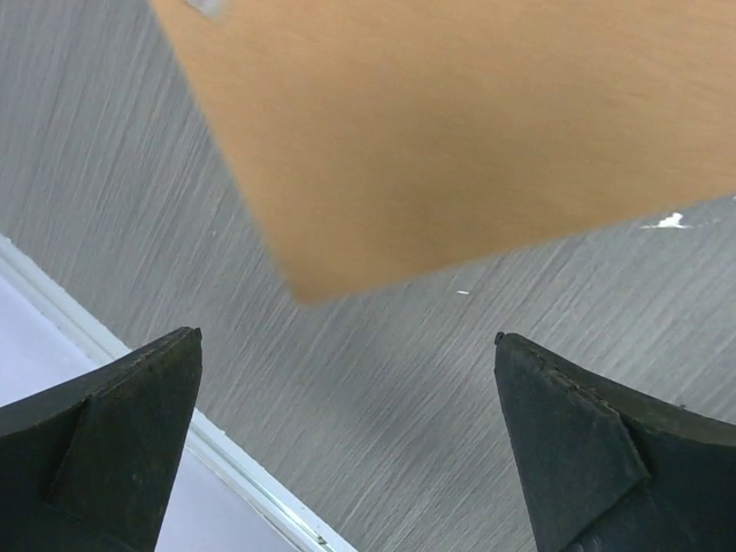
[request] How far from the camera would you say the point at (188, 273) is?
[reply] 15.5 in
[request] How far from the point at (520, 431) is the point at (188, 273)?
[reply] 12.9 in
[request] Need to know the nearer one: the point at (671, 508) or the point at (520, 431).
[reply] the point at (671, 508)
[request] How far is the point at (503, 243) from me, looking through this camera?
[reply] 4.5 in
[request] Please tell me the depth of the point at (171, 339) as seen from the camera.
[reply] 5.1 in
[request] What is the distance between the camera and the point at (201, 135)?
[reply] 14.5 in
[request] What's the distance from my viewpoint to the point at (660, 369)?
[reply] 11.3 in
